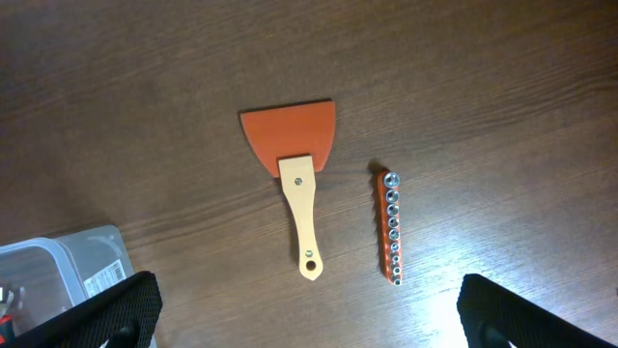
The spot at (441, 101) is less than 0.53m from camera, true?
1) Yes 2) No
1) Yes
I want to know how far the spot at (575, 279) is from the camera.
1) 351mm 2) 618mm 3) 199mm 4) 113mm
1) 351mm
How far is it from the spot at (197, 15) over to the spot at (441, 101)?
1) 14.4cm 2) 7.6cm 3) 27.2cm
3) 27.2cm
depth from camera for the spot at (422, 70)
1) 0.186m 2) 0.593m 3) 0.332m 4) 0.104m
3) 0.332m
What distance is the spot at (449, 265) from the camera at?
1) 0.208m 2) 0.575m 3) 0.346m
3) 0.346m
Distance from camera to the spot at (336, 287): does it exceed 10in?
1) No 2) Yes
2) Yes
